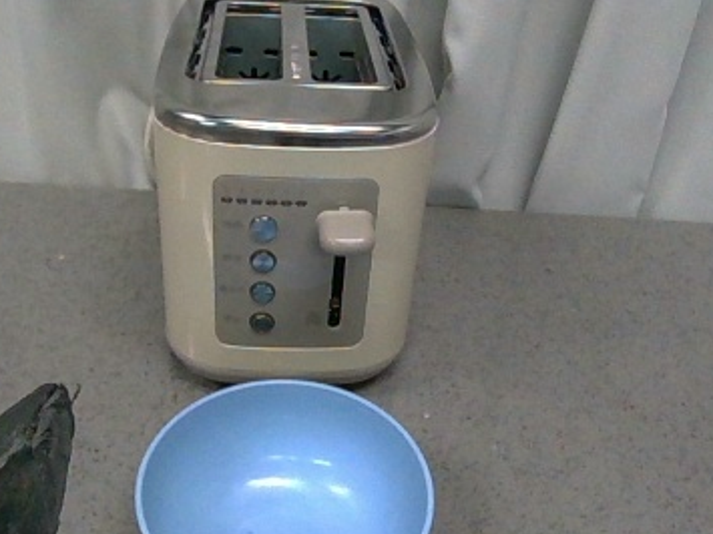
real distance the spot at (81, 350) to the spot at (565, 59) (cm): 43.0
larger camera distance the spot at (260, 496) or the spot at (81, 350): spot at (81, 350)
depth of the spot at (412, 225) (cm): 43.7
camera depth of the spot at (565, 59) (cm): 64.6
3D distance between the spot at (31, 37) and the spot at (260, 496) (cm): 41.3
